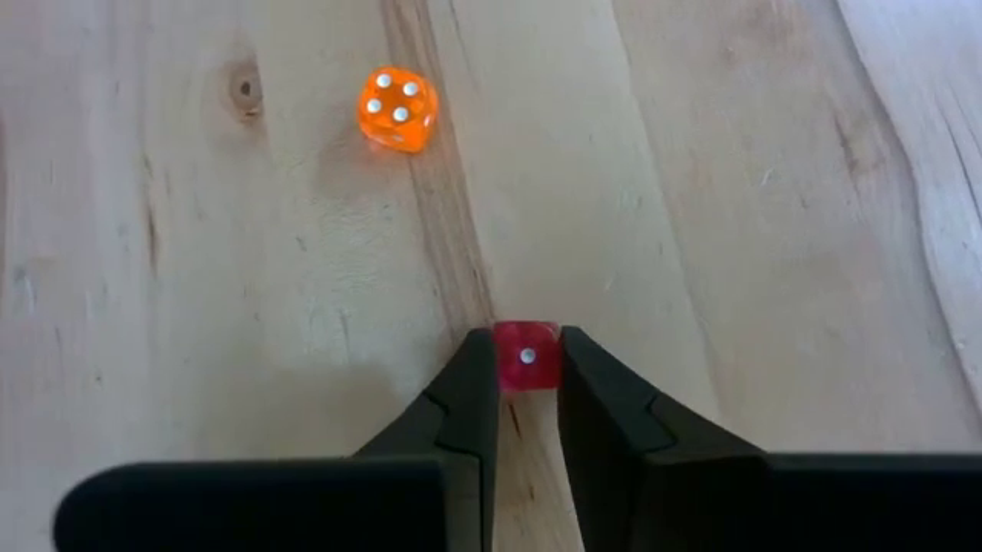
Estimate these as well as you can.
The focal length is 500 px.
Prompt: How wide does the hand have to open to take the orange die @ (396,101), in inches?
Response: 0.6 inches.

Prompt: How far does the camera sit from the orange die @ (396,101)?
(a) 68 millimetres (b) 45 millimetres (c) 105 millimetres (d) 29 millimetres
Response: c

